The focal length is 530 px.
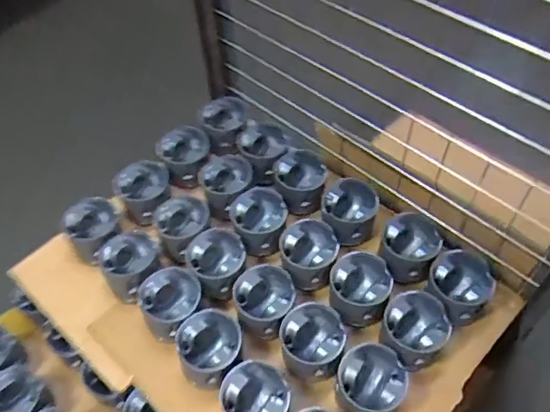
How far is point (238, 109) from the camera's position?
1045 millimetres

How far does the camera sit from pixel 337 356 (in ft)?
2.359

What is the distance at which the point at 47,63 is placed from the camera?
189.7cm

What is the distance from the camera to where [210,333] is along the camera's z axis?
0.762 meters

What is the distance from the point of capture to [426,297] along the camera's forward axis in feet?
2.520

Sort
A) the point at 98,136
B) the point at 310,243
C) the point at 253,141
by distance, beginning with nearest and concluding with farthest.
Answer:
1. the point at 310,243
2. the point at 253,141
3. the point at 98,136

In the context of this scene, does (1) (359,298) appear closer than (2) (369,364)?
No

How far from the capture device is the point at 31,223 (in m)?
2.249

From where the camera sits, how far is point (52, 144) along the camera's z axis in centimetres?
212.5

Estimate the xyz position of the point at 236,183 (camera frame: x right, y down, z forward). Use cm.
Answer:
(-6.6, -3.9, 92.4)

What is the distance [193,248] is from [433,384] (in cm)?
40.5

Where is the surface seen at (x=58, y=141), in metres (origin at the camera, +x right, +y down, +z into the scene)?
(-0.871, -0.260, 2.126)

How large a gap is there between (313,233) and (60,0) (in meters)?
1.352

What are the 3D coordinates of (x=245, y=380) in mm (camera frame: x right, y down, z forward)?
(-39, 234, 710)

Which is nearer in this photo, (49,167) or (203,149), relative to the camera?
(203,149)

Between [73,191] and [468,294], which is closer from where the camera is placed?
[468,294]

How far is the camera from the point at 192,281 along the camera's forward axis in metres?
0.808

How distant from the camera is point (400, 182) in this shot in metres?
0.887

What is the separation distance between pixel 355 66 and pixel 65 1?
1.309 m

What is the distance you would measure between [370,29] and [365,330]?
43.1 cm

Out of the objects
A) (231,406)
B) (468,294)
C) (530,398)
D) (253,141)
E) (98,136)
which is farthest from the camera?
(98,136)

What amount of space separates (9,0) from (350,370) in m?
1.619

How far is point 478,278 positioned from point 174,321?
17.92 inches
